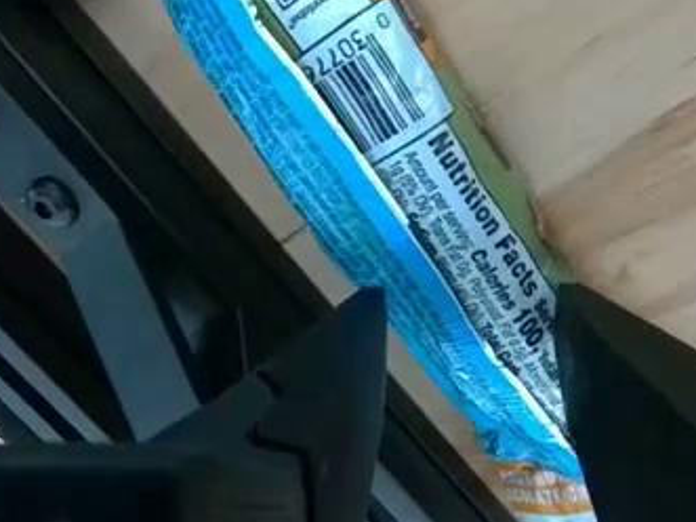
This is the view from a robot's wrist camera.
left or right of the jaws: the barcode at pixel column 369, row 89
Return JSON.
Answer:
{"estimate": "left"}
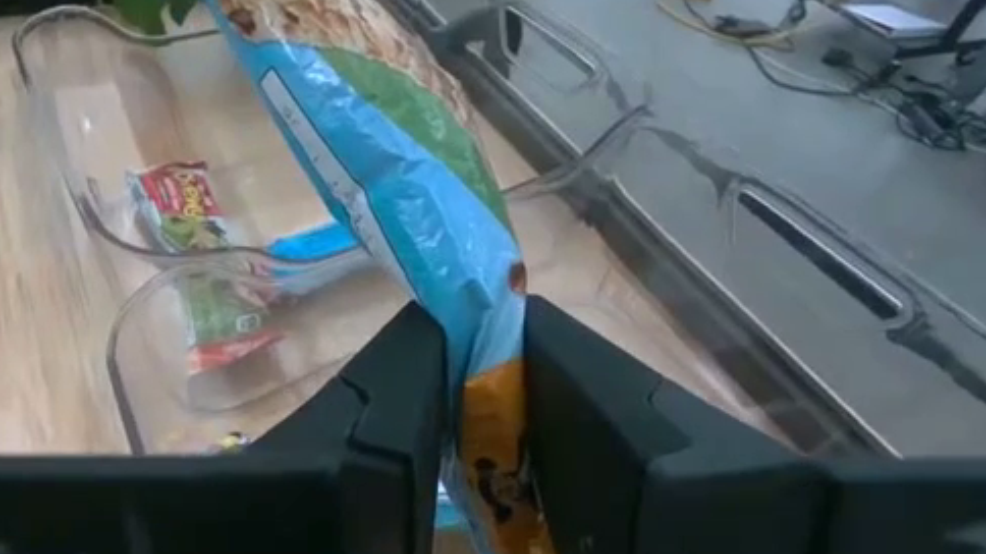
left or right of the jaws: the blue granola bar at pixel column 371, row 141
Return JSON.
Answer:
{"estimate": "left"}
